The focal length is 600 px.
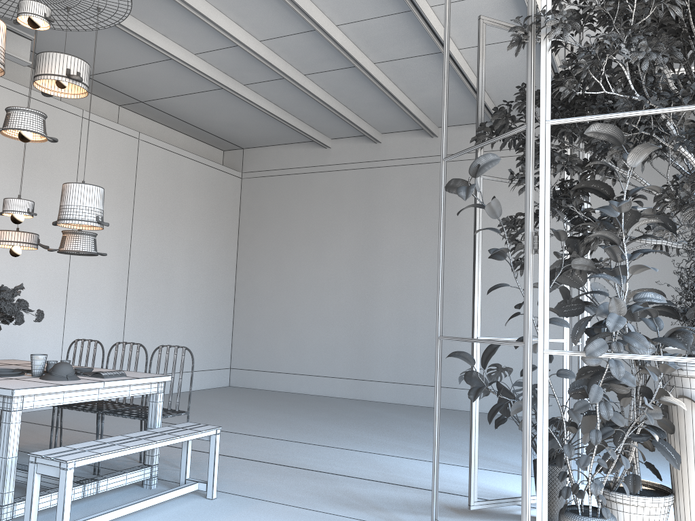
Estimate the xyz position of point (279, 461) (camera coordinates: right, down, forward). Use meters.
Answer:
(-0.59, 1.75, 5.23)

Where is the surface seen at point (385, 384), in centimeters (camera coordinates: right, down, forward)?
(59, 193, 940)

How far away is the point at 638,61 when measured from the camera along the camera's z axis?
3018 mm

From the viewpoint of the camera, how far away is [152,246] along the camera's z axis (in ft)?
29.7

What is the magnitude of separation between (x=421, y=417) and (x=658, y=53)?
19.4 feet

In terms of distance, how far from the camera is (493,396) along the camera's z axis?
28.4ft

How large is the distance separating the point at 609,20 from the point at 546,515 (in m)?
2.72

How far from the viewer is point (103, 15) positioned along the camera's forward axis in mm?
4968

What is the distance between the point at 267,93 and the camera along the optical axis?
328 inches

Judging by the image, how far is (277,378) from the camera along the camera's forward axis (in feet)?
33.7

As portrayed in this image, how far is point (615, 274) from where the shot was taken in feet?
11.8

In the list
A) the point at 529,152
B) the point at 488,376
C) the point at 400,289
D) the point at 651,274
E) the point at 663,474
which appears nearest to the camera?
the point at 529,152

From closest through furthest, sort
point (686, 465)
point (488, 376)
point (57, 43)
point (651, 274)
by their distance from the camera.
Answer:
point (686, 465), point (488, 376), point (57, 43), point (651, 274)

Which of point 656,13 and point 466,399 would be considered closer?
point 656,13

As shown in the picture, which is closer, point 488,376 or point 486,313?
point 488,376

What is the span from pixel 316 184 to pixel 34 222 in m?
4.55

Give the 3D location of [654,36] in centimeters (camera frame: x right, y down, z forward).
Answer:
(161, -118, 316)

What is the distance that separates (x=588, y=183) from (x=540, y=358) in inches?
56.0

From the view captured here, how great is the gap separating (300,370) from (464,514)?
6315 mm

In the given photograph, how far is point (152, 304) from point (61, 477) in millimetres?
6177

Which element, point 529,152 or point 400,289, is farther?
point 400,289

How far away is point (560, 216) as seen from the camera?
338 centimetres

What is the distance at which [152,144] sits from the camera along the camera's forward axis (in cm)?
906
